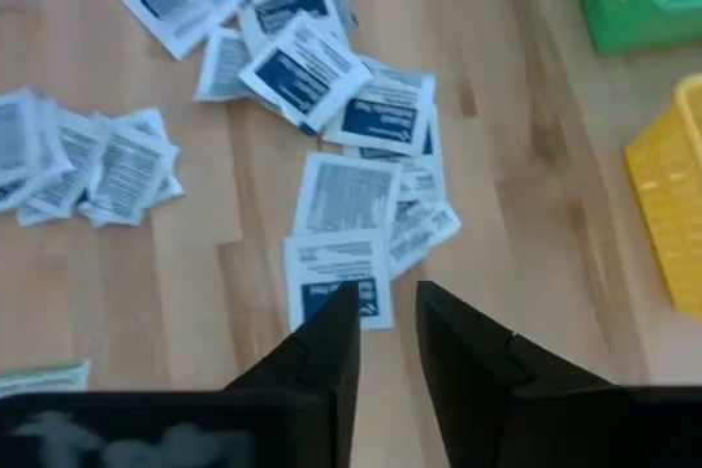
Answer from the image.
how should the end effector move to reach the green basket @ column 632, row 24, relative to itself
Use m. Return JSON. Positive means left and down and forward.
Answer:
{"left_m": -0.127, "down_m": -0.079, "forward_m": 0.136}
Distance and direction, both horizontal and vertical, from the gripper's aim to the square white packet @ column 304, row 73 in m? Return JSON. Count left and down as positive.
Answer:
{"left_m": 0.036, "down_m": -0.056}
